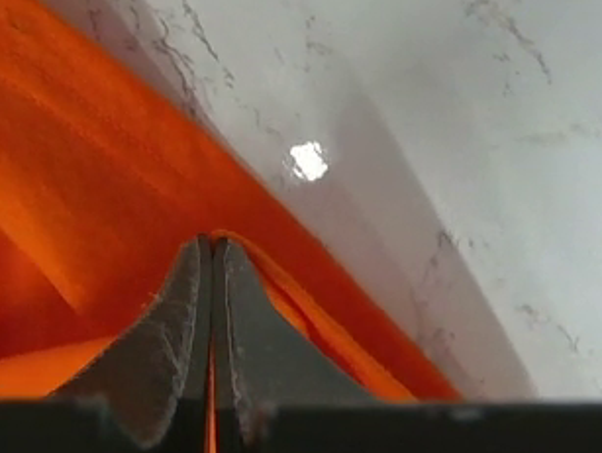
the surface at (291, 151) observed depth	18.8 centimeters.
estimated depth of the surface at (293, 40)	17.8 centimeters.
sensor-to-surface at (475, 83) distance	16.8 centimeters.
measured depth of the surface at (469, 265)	18.4 centimeters.
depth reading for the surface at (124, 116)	18.1 centimeters.
